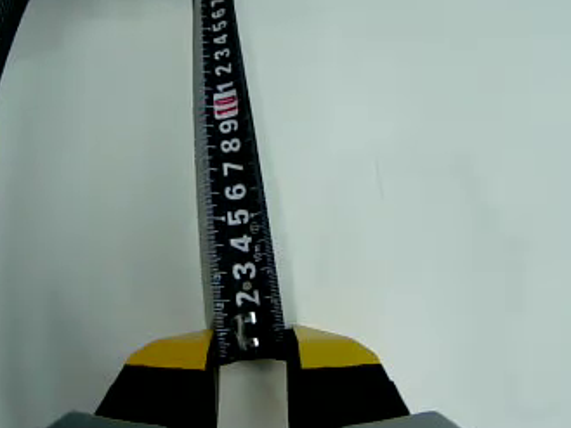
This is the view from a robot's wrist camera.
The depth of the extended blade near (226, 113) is 150 millimeters.
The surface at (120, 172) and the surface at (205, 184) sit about 41 millimeters from each other.
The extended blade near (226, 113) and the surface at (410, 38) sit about 112 millimeters from each other.
